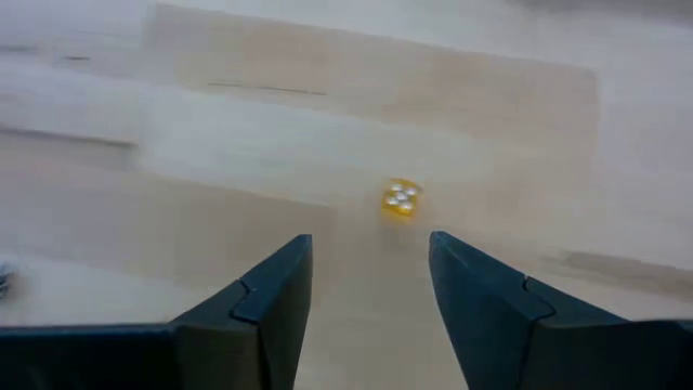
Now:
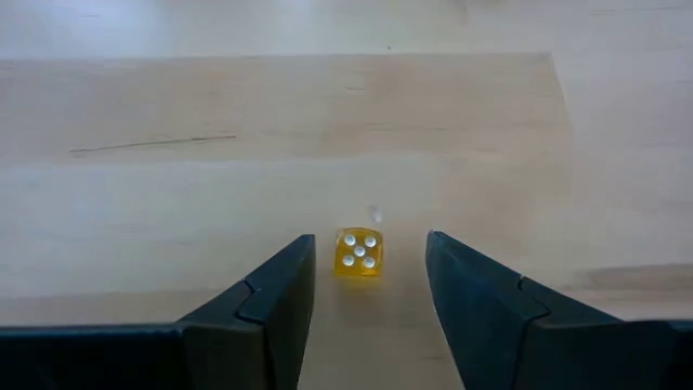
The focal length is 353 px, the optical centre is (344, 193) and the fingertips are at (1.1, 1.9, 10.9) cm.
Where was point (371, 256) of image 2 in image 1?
[410, 201]
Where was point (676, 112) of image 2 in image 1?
out of view
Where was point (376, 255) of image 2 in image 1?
[414, 201]
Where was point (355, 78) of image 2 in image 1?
[429, 65]
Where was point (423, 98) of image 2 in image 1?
[479, 91]
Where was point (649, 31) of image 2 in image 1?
out of view
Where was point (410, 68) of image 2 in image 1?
[476, 64]
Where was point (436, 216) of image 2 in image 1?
[458, 188]
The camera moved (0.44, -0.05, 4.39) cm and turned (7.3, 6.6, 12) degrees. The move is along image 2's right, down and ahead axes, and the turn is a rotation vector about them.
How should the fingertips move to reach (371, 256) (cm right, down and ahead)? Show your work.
In image 1: (410, 201)
Lens distortion: small
With the camera's turn undone = (410, 201) rotated by (-7.3, -6.6, -12) degrees = (374, 236)
Parallax in y = 236 - 256 = -20 px
Pixels from centre = 236 - 193 = 43 px
Depth = (focal length × move down - pixels from centre × move ahead) / parallax = (353 × (-0.05) - 43 × 4.39) / (-20) = (-17.65 - 188.77) / (-20) = -206.42 / (-20) = 10.3 cm
Right of the camera = (x - centre x) × depth / focal length = (371 - 344) × 10.3 / 353 = 0.8 cm
Down from the camera = (y - centre y) × depth / focal length = (256 - 193) × 10.3 / 353 = 1.8 cm
From the fingertips = (right, down, depth) - fingertips = (0.8, 1.8, 10.3) - (1.1, 1.9, 10.9) = (-0.3, -0.1, -0.6) cm
If I closed now, would that point be between the fingertips? yes
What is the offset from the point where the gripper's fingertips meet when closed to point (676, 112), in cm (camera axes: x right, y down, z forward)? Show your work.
In image 1: out of view, so can't triangulate
Estimated depth ≈ 13.9 cm
Right of the camera = (x - centre x) × depth / focal length = (676 - 344) × 13.9 / 353 = 13.1 cm
Down from the camera = (y - centre y) × depth / focal length = (112 - 193) × 13.9 / 353 = -3.2 cm
From the fingertips = (right, down, depth) - fingertips = (13.1, -3.2, 13.9) - (1.1, 1.9, 10.9) = (12.0, -5.1, 3.0) cm
If I closed now, would that point be between the fingertips? no
